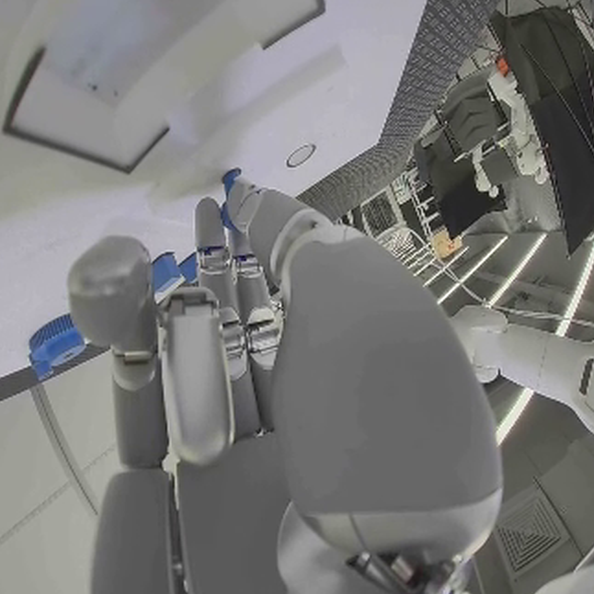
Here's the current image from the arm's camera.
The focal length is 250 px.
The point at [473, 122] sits 122.1 centimeters from the camera.
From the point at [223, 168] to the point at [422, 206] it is 327.4 centimeters.
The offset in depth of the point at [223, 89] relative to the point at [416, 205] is -276.4 centimeters.
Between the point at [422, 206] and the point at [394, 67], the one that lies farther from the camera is the point at [422, 206].
